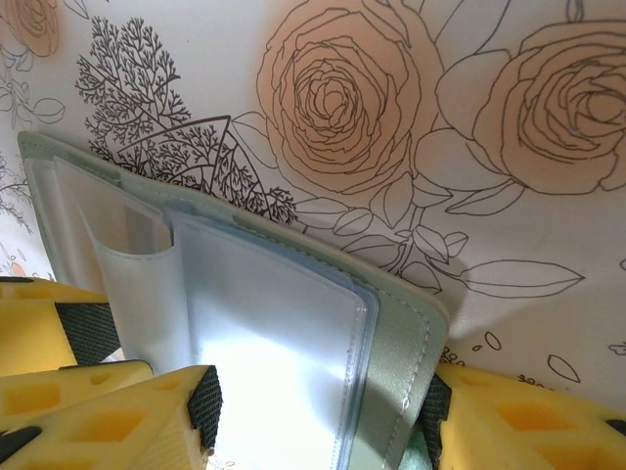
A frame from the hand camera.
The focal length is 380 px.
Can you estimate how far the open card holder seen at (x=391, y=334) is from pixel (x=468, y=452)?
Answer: 0.026 meters
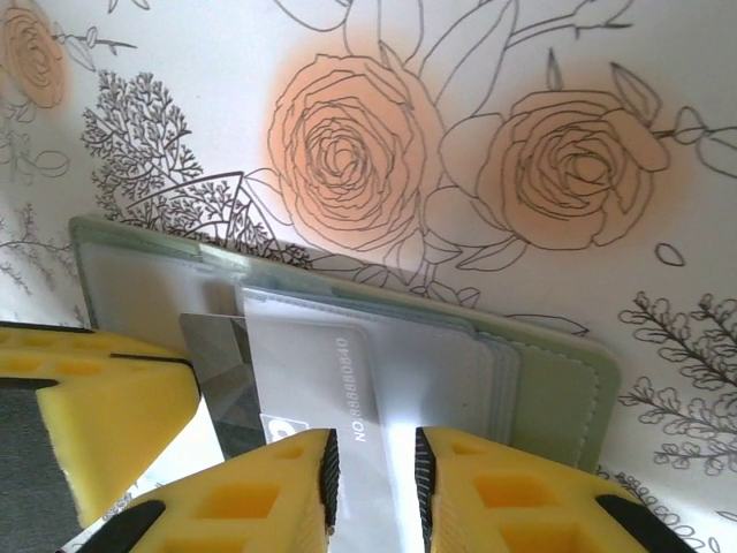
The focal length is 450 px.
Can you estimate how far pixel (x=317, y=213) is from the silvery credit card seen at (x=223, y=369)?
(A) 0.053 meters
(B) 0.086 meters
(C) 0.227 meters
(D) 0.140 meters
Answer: A
